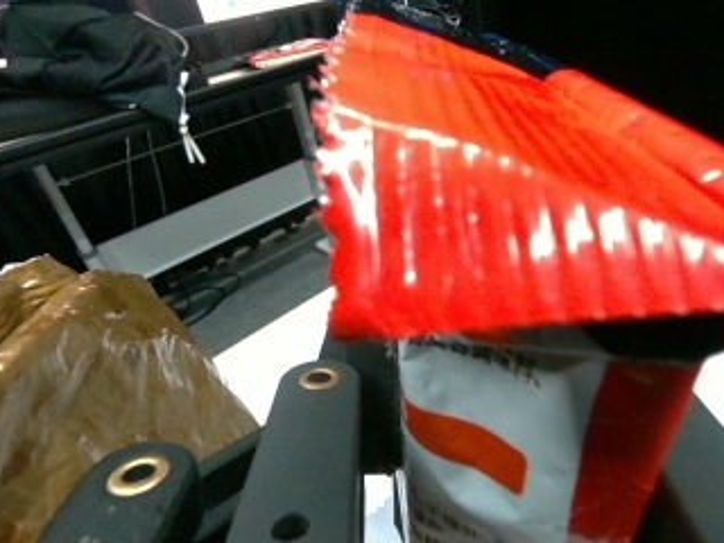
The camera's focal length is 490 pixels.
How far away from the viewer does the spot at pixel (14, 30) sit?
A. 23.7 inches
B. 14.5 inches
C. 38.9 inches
C.
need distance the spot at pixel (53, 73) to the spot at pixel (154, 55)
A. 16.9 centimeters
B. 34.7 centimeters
A.
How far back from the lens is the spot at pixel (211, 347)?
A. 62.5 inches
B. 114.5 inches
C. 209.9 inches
A.
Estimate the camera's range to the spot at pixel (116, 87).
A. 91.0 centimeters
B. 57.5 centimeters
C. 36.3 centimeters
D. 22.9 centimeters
A.
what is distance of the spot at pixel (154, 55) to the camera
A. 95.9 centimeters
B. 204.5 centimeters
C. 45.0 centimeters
A.
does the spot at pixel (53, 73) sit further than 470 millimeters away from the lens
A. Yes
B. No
A.
